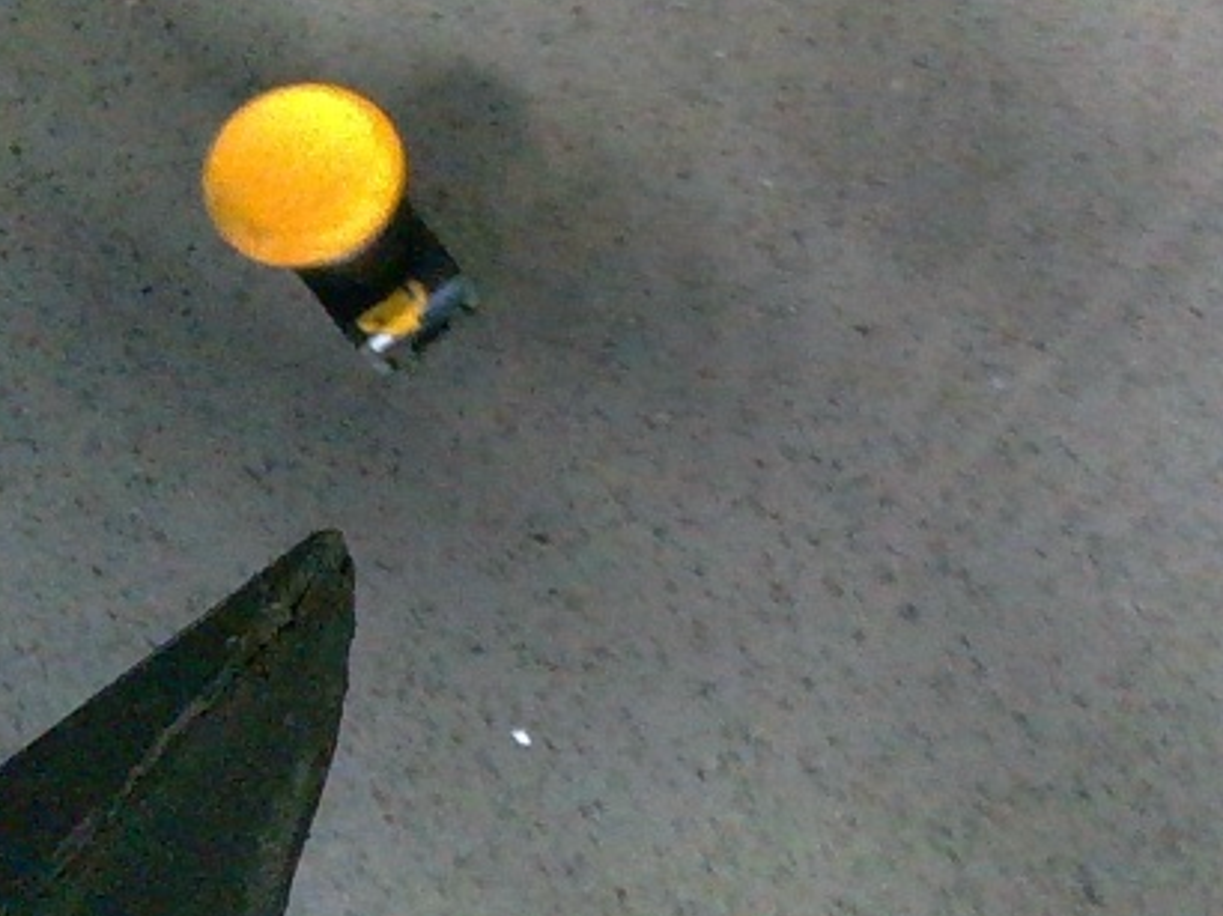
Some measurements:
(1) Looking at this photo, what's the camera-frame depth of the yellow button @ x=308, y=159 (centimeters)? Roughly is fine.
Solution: Around 22 centimeters
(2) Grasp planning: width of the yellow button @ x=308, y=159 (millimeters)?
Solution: Around 37 millimeters
